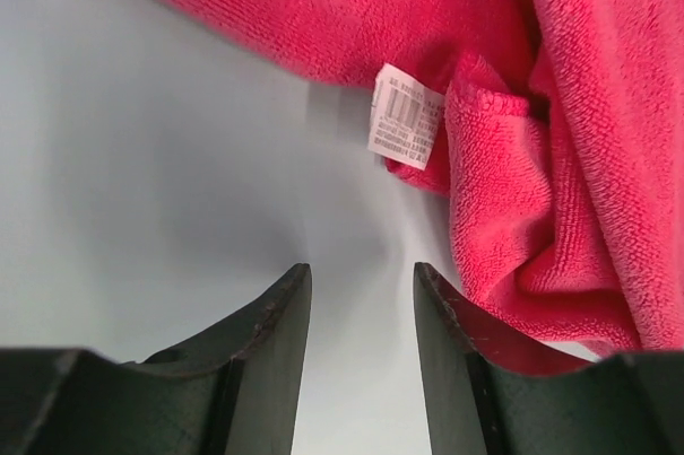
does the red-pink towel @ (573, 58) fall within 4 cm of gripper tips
no
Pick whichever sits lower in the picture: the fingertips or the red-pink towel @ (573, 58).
the fingertips
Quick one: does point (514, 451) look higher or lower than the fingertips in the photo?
lower
